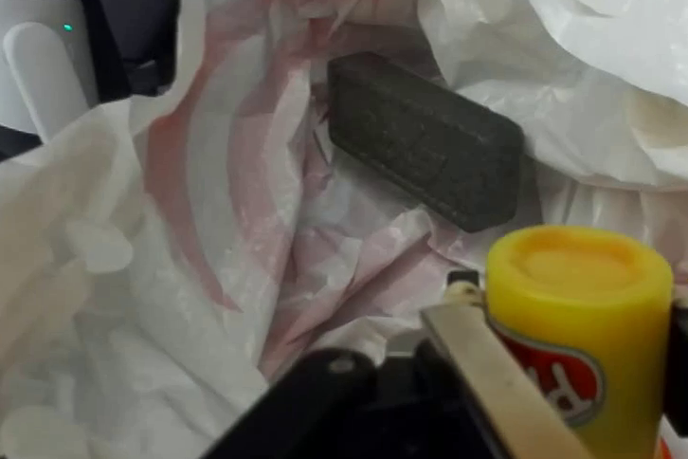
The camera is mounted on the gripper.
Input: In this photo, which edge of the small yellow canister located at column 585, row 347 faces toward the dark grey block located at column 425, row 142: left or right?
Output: left
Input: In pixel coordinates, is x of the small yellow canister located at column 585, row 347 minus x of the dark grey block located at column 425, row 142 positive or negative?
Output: positive
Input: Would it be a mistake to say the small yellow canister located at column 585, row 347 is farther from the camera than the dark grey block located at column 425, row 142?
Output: yes
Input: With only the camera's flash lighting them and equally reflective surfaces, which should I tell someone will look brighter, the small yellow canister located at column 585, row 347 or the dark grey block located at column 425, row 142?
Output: the small yellow canister
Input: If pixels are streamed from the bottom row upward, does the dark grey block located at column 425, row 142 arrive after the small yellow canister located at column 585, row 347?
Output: yes
